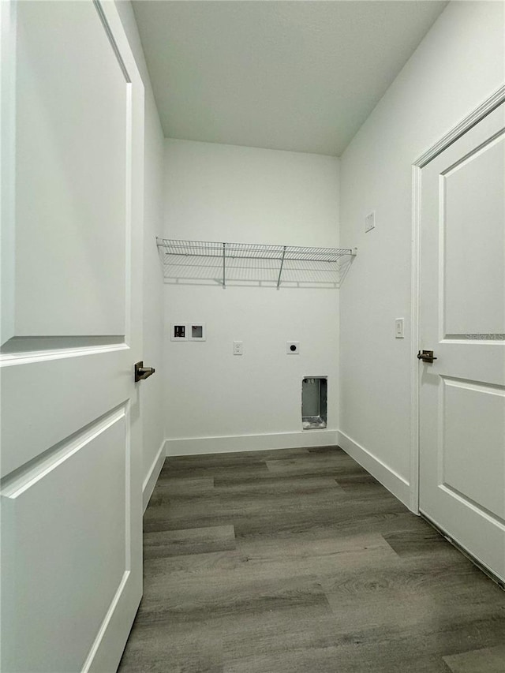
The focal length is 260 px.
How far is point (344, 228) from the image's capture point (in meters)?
2.28

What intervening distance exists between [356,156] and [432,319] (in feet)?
5.03

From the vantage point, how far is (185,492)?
1.65 meters

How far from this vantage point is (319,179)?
2.32 m

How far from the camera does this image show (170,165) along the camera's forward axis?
2.13m

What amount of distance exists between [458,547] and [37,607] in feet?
5.46

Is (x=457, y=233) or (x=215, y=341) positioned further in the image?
(x=215, y=341)

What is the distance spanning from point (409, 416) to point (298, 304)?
121 centimetres

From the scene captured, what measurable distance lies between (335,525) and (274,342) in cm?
134

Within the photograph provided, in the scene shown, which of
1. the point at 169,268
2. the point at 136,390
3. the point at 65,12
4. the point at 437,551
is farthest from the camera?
the point at 169,268

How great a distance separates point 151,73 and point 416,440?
277cm

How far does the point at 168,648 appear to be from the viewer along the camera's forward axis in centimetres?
83

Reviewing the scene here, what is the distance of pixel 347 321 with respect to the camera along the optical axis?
7.36 ft

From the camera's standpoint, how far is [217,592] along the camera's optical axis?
3.32ft

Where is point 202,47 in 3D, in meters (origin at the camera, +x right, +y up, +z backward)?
(-0.28, 1.64, -1.46)

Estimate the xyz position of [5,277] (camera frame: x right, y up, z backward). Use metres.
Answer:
(-0.38, 0.09, -0.40)

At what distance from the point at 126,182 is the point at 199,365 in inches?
60.0

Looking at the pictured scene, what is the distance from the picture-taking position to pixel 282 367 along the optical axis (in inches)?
90.4

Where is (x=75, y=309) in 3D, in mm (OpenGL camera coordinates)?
(-406, 61, -588)

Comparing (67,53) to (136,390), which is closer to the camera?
(67,53)

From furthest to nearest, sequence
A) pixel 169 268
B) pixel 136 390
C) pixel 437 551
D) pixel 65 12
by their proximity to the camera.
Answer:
pixel 169 268 > pixel 437 551 > pixel 136 390 > pixel 65 12

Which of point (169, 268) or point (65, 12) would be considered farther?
point (169, 268)

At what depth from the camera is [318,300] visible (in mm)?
2344
